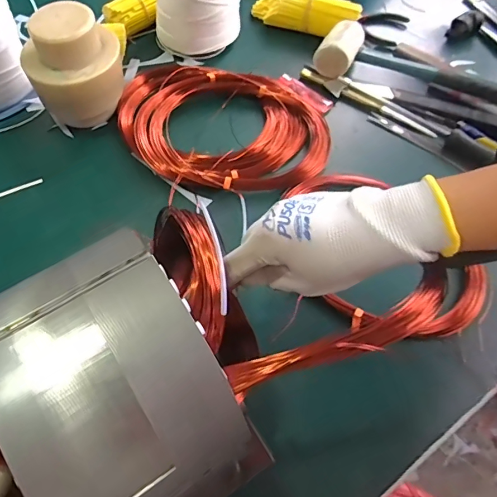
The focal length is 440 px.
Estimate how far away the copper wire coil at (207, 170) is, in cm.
53.2
